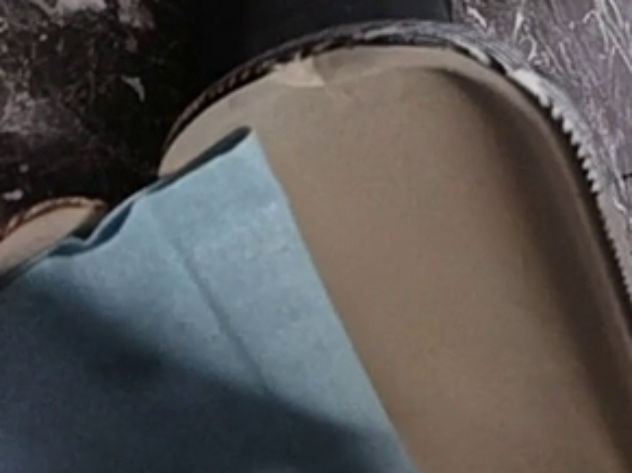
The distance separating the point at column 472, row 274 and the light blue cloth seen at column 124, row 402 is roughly 5 centimetres.
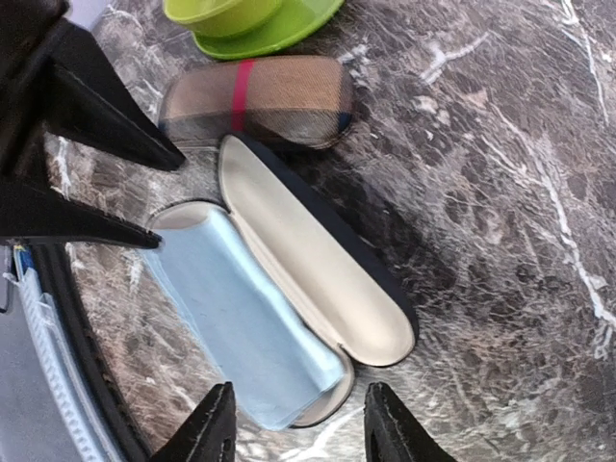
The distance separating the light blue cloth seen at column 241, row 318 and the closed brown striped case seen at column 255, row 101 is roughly 13 centimetres.
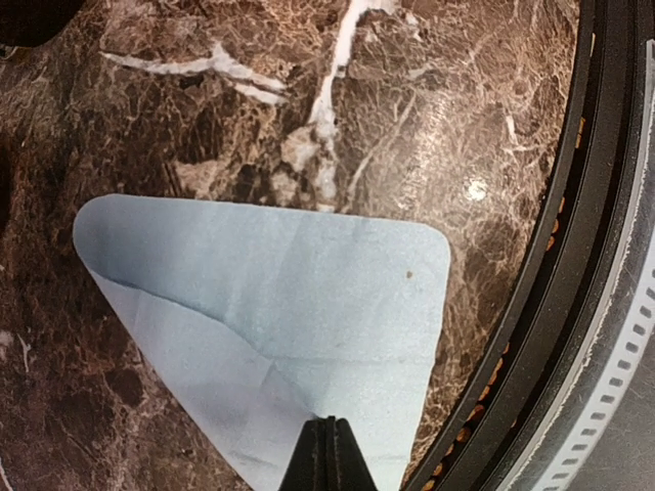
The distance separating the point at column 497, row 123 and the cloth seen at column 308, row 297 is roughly 10 centimetres.
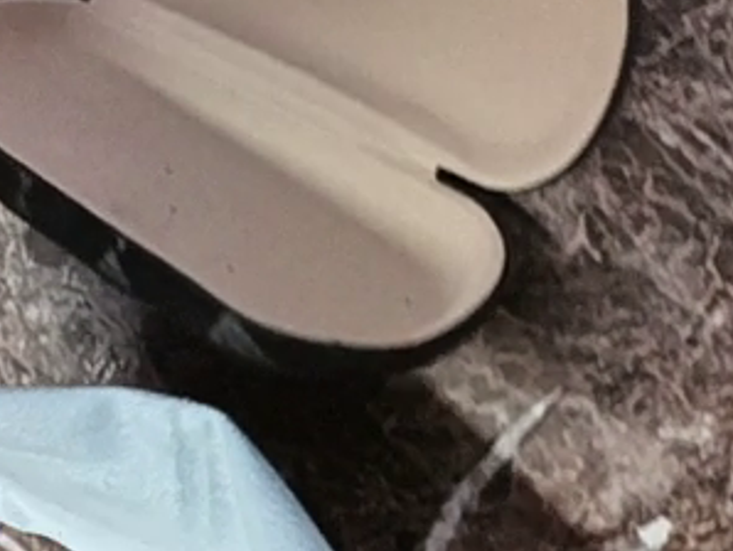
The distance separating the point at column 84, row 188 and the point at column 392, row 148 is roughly 6 centimetres.
